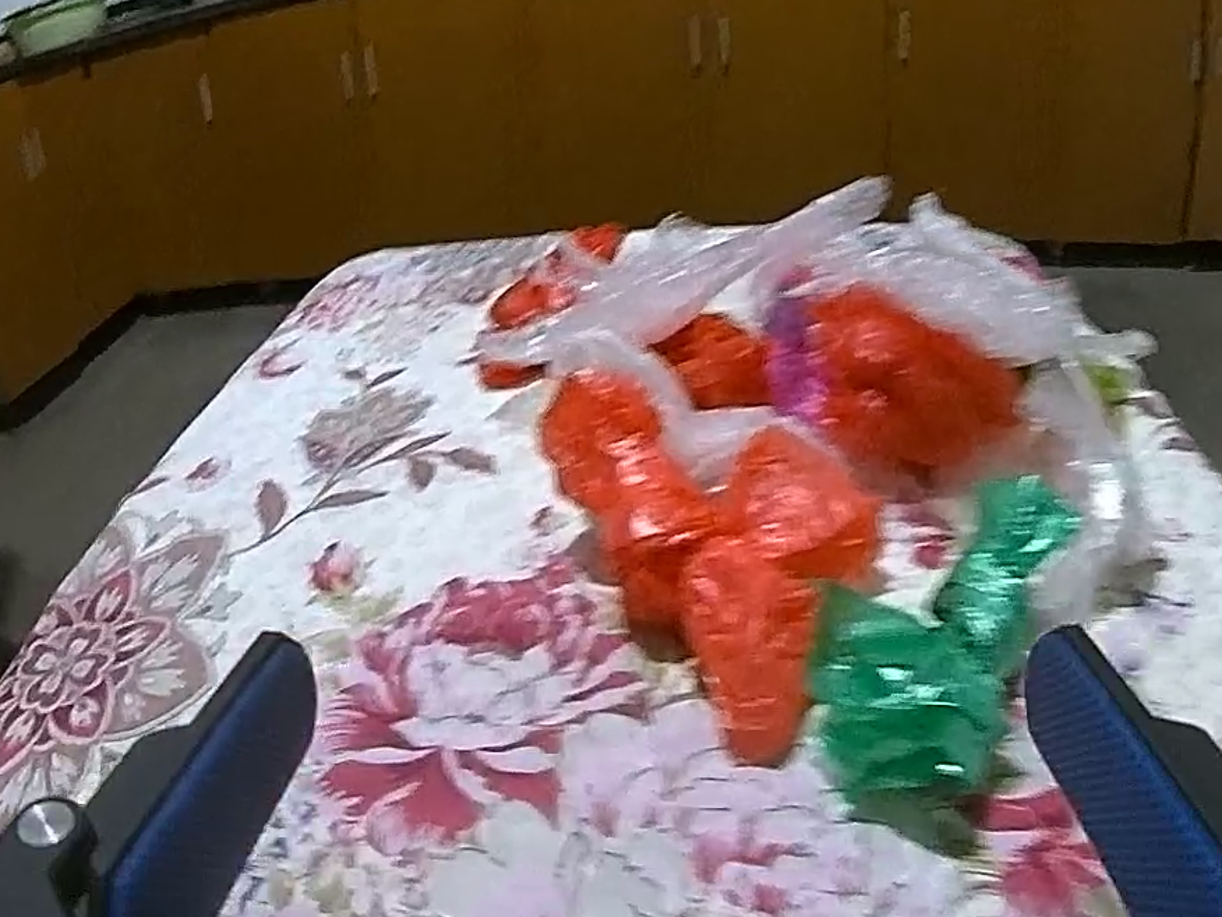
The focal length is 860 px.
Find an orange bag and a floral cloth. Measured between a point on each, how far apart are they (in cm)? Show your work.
Orange bag: pixel (747, 616), depth ~ 26.3 cm
Floral cloth: pixel (514, 906), depth ~ 20.5 cm
Gap in the image plane ~ 9.9 cm
Depth gap = 26.3 - 20.5 = 5.8 cm
Distance = sqrt(gap in the image plane**2 + depth gap**2) = sqrt(9.9**2 + 5.8**2) = 11.5 cm
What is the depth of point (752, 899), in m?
0.206
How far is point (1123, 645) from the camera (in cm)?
27.2
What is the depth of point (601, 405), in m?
0.322
